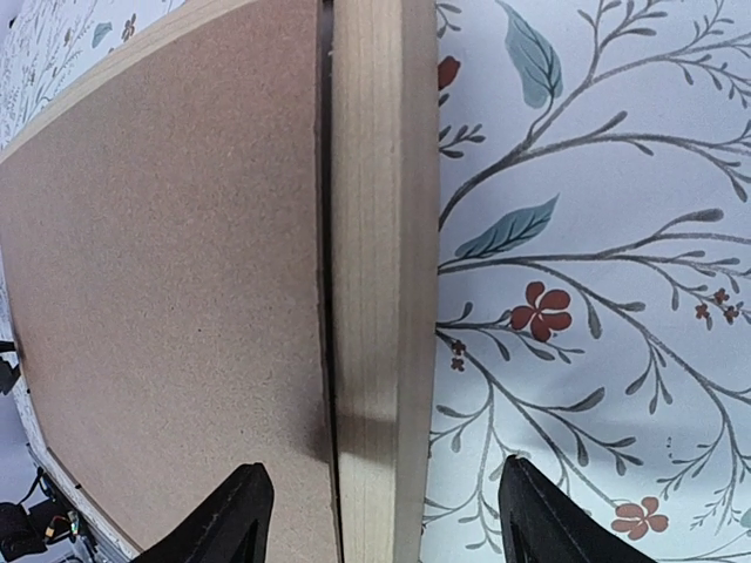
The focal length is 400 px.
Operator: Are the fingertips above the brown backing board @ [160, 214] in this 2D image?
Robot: No.
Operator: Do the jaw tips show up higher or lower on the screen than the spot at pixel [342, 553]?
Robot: In the image, the jaw tips appear higher than the spot at pixel [342, 553].
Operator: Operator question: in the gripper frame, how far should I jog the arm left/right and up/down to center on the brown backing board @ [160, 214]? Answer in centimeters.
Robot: The gripper should go 8.4 cm to the left and 5.2 cm up.
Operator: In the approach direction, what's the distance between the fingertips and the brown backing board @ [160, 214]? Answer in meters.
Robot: About 0.071 m along the axis.
